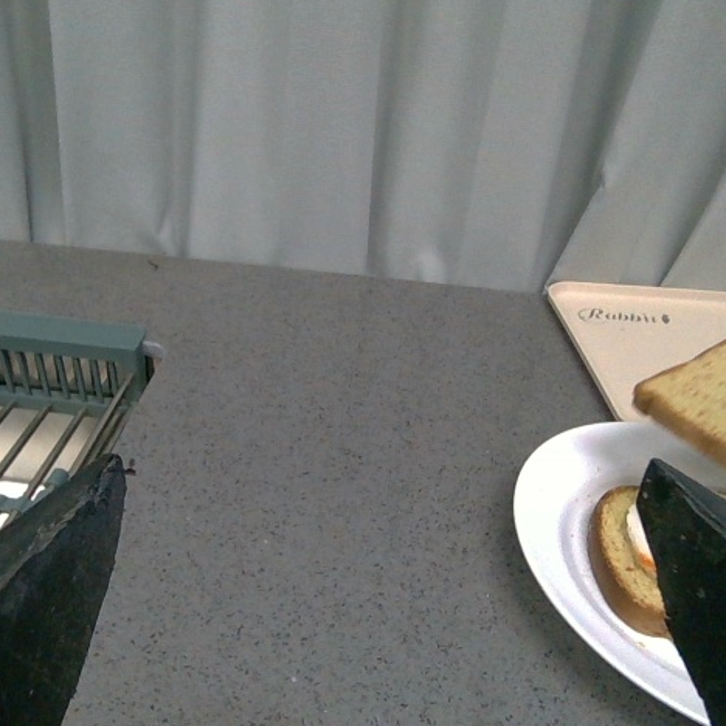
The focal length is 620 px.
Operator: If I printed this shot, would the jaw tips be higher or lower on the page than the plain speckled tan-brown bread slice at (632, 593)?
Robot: higher
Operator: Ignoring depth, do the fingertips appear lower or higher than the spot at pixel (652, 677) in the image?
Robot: higher
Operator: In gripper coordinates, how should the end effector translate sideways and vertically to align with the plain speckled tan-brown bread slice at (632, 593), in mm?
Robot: right: 167 mm, down: 220 mm
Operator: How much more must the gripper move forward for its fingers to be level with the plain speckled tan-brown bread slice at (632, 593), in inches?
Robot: ~6.2 in
